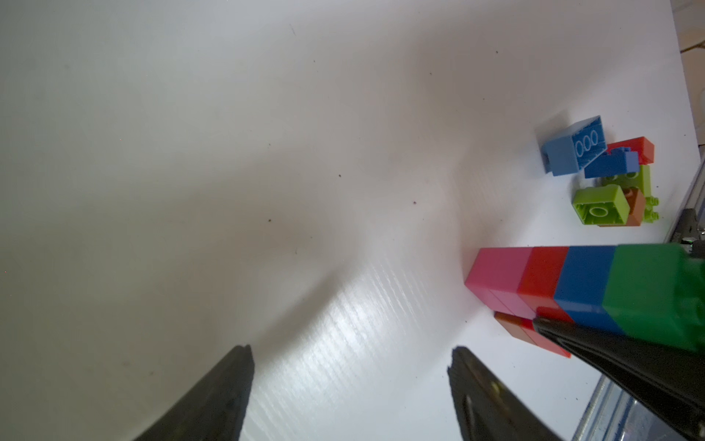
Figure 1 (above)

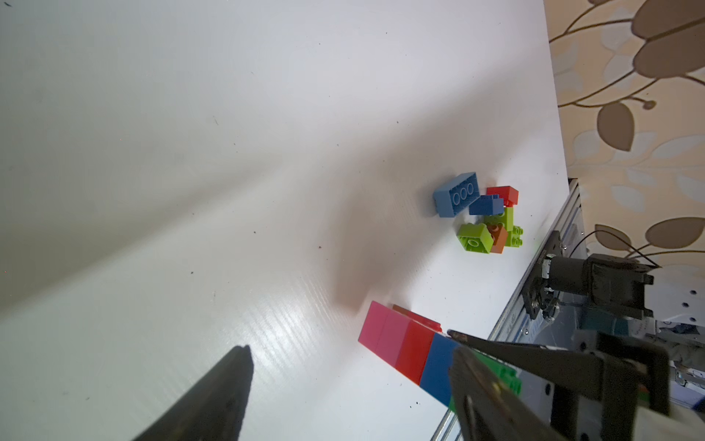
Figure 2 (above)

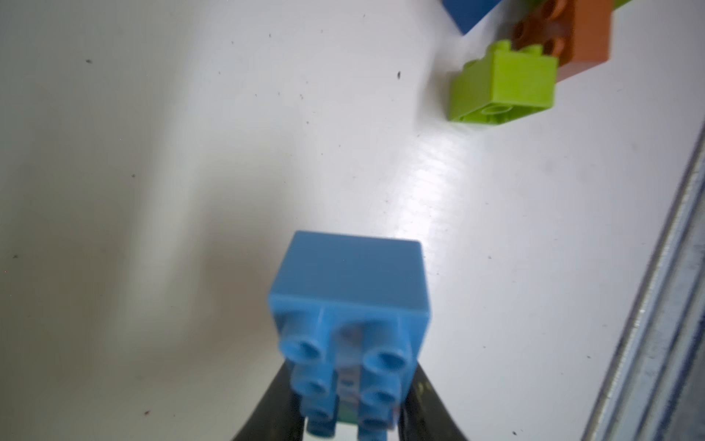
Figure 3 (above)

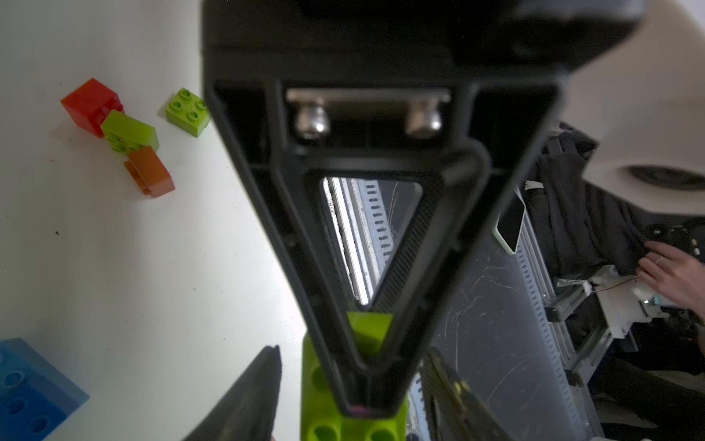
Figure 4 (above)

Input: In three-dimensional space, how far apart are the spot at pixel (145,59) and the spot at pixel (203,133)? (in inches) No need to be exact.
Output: I get 3 in.
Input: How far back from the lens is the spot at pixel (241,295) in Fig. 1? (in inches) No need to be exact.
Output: 4 in.
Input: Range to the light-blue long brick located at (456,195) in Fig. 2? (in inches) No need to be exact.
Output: 11 in or so.
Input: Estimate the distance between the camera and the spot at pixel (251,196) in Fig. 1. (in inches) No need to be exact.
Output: 5 in, roughly.
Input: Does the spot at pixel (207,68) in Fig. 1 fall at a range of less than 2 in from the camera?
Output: nope
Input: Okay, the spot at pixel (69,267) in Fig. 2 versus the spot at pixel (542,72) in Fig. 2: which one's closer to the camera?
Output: Going with the spot at pixel (69,267) in Fig. 2.
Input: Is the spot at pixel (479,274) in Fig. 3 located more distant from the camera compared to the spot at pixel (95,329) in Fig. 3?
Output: yep
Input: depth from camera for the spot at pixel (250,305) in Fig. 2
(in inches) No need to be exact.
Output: The camera is 7 in from the spot at pixel (250,305) in Fig. 2.
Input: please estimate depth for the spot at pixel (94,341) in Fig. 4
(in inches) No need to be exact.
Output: 8 in from the camera.
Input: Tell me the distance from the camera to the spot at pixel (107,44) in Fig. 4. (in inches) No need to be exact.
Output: Close to 10 in.
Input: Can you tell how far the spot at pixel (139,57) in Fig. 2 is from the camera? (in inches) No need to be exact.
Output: 5 in from the camera.
